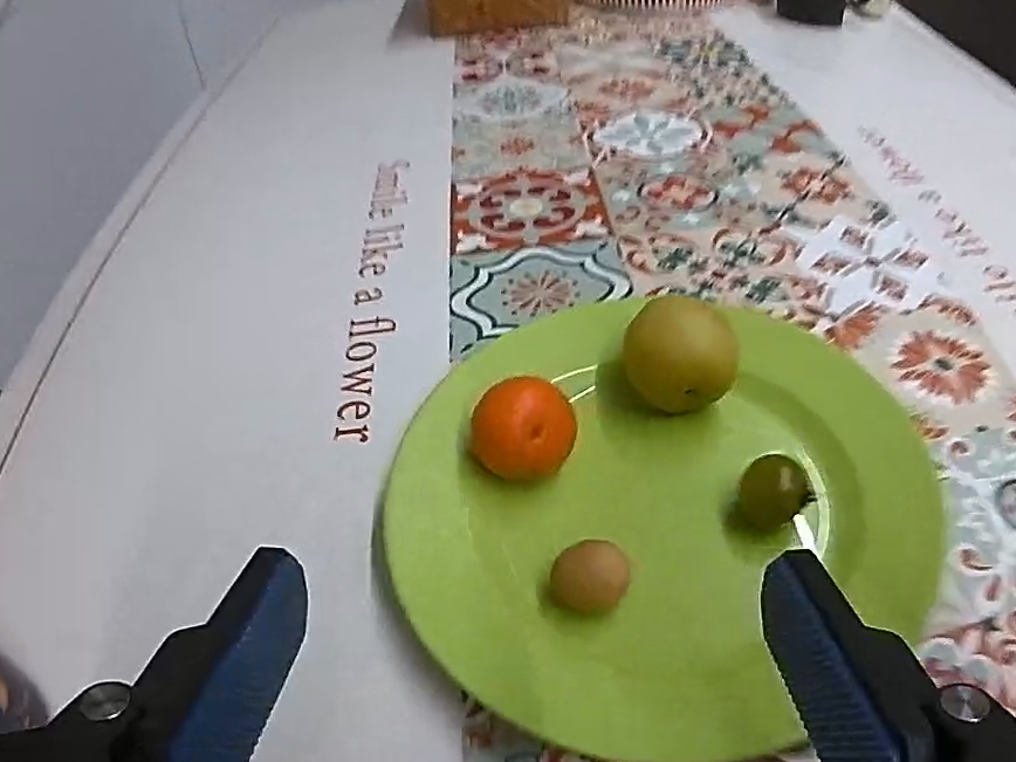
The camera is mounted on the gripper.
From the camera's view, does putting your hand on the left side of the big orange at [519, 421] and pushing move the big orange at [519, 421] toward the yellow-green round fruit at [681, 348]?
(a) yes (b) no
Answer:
(a)
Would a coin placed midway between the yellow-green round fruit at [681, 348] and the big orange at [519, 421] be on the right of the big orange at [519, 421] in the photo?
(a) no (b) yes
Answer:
(b)
